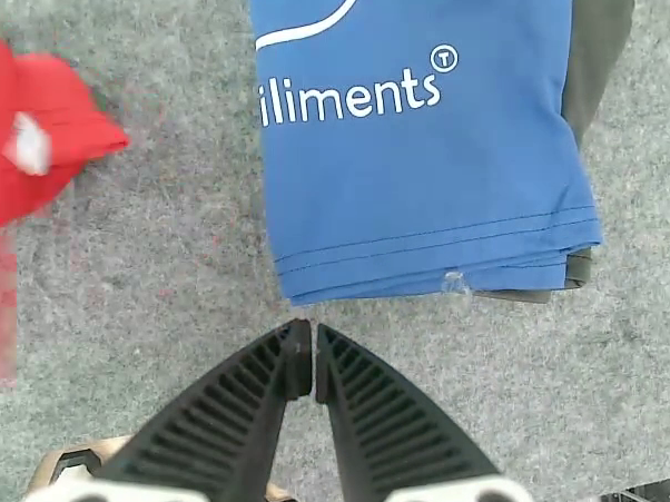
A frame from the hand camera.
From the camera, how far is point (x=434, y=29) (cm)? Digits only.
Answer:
22.8
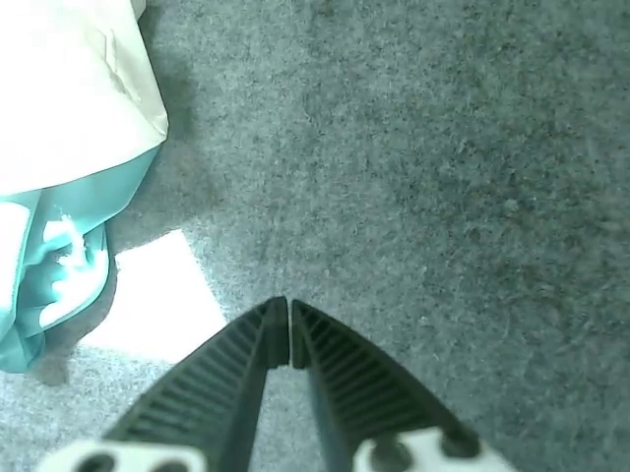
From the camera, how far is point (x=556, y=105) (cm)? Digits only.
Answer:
24.5
